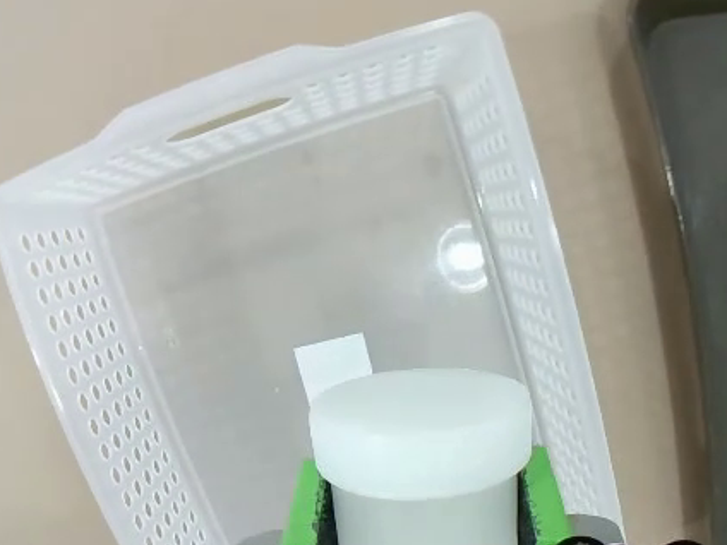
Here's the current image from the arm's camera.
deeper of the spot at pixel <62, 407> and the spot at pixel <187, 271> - The spot at pixel <187, 271>
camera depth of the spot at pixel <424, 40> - 207 mm
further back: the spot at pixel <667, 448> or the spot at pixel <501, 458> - The spot at pixel <667, 448>
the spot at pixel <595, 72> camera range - 281 mm
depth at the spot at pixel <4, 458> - 310 mm
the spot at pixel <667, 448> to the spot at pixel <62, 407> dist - 303 mm
